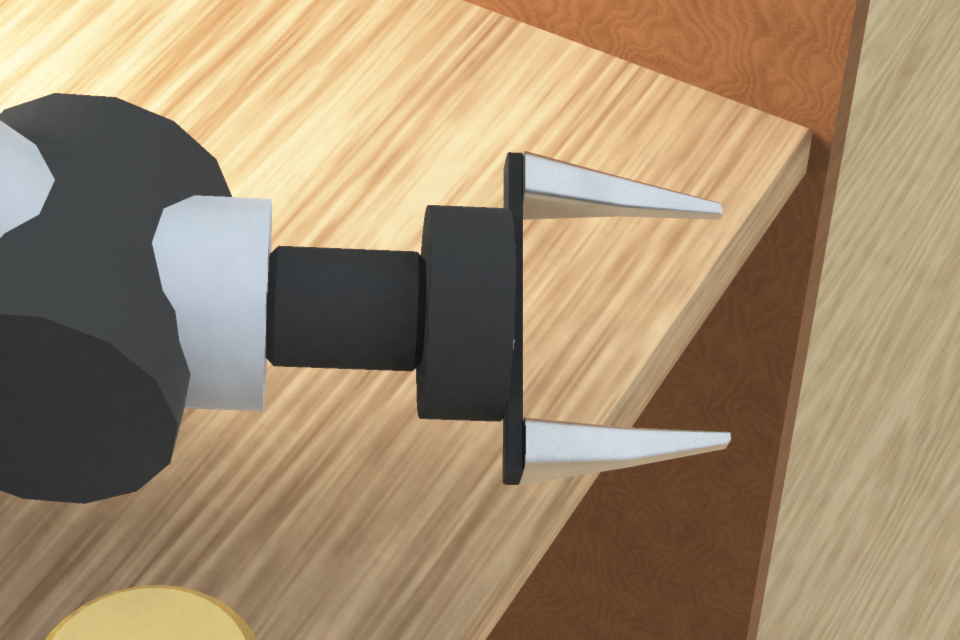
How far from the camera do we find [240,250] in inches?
29.13

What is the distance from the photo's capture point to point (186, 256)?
0.737 metres

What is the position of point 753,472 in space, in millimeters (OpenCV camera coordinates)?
(150, 84, 1189)

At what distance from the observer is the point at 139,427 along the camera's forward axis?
2.401 feet

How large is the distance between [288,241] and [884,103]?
1175mm

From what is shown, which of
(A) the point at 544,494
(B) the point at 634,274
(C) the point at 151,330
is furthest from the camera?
(B) the point at 634,274

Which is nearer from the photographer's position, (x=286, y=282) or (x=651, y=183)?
(x=286, y=282)

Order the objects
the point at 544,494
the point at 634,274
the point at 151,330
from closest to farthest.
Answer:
1. the point at 151,330
2. the point at 544,494
3. the point at 634,274

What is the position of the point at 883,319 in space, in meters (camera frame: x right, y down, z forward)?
(0.341, 0.000, 1.831)

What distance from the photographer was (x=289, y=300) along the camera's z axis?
75.3cm

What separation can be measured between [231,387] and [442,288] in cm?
8.1

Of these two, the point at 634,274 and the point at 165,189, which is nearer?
the point at 165,189

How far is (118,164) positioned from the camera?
2.458 ft

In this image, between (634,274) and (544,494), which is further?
(634,274)

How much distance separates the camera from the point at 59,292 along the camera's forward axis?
2.311ft

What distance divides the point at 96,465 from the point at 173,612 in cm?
8.7

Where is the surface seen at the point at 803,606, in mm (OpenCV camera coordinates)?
(244, 216, 1630)

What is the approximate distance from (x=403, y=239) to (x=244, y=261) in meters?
0.218

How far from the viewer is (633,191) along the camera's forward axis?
2.615ft

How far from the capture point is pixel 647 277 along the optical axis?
937 mm

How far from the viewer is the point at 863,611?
1.628m

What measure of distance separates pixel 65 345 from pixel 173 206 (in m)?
0.074

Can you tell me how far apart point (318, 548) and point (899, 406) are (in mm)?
1013
